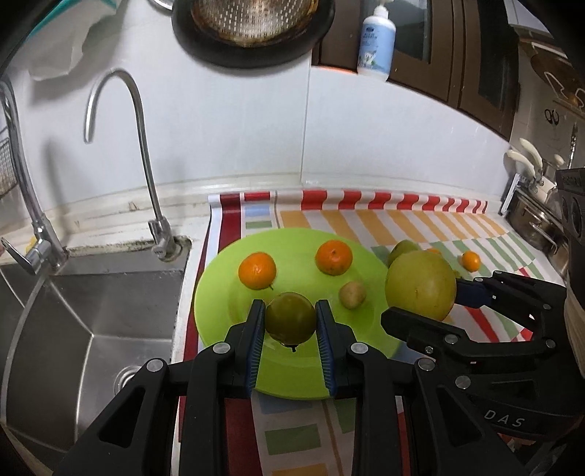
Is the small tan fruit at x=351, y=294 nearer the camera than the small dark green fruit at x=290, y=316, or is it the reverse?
The closer one is the small dark green fruit.
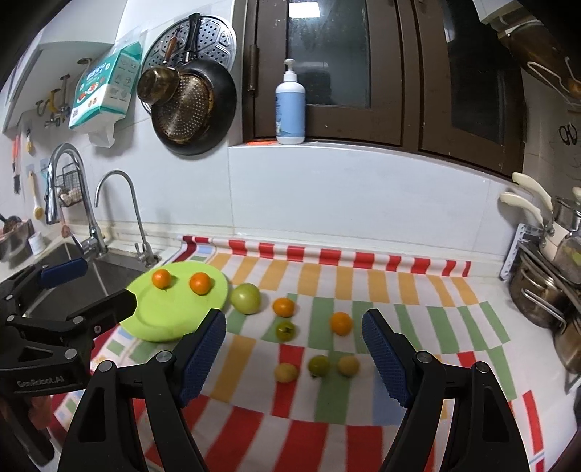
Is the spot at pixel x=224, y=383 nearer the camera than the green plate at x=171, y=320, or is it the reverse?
The closer one is the spot at pixel x=224, y=383.
